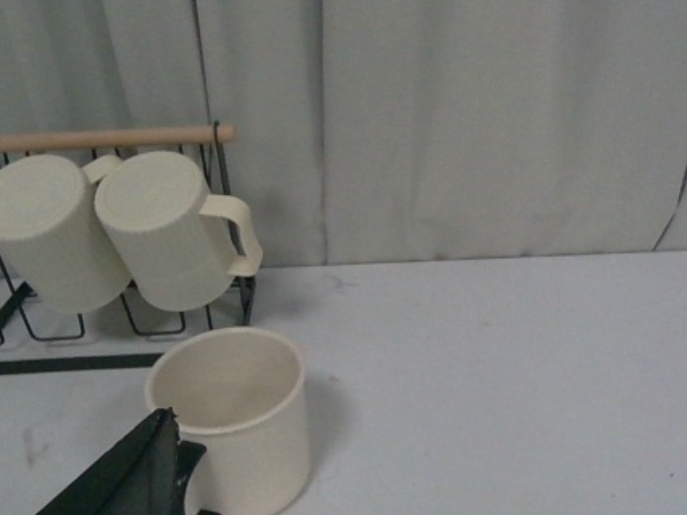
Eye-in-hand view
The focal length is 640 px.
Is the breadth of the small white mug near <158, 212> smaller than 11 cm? Yep.
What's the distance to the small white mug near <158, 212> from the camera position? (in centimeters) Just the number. 42.2
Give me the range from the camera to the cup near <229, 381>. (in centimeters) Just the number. 43.6
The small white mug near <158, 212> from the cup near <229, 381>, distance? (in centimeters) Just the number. 12.3
